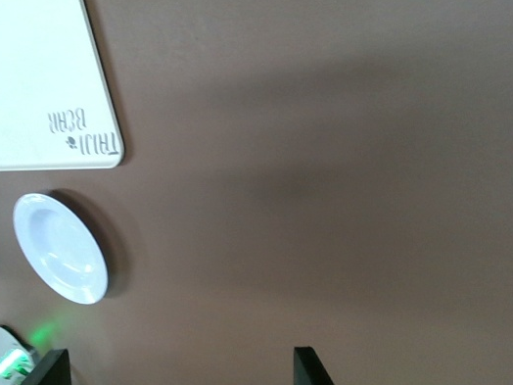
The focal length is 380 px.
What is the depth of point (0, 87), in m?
0.589
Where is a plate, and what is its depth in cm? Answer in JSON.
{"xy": [61, 249], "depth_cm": 70.5}
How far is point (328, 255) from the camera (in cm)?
43.3
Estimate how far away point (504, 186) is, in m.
0.319
